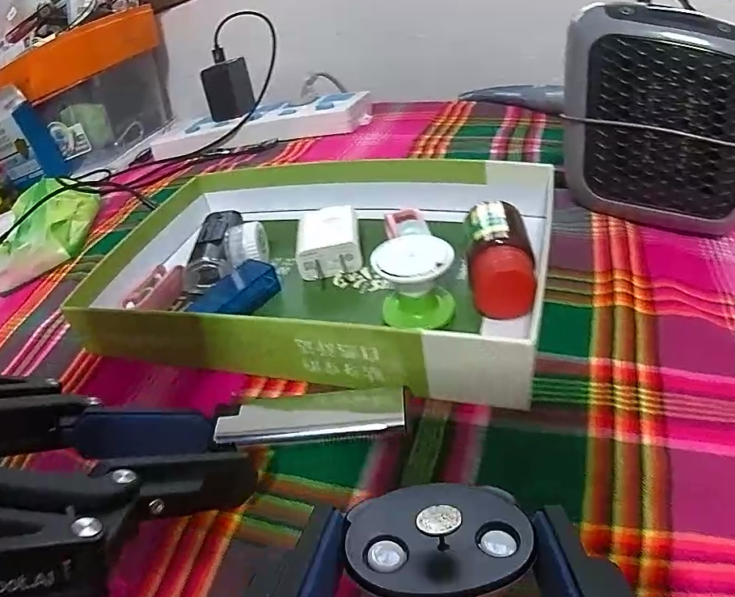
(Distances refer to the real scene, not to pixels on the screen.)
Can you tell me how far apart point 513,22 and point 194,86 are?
487mm

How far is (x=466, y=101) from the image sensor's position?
0.507m

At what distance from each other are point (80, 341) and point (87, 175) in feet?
1.521

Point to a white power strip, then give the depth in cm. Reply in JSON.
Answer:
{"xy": [268, 123], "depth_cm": 47.9}

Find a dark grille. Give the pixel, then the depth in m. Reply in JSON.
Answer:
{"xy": [668, 123], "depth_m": 0.217}

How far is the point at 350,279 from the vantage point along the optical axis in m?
0.254

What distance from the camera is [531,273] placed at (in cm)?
19.5

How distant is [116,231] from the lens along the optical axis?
394mm

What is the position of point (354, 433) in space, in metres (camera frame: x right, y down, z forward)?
(-0.005, 0.047, 0.170)

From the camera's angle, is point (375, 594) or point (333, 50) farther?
point (333, 50)

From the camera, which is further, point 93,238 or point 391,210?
point 93,238

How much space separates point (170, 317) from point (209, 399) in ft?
0.130

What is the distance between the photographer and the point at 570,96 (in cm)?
24.7

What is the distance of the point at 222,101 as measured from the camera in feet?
1.655

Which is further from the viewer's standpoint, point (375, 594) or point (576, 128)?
point (576, 128)

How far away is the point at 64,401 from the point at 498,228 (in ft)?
0.619

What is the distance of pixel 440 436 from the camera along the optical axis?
0.556ft

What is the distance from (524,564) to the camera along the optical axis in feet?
0.296

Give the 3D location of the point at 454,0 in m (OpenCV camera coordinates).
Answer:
(0.095, -0.391, 0.552)

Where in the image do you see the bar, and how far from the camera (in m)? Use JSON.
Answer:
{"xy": [316, 423], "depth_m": 0.173}
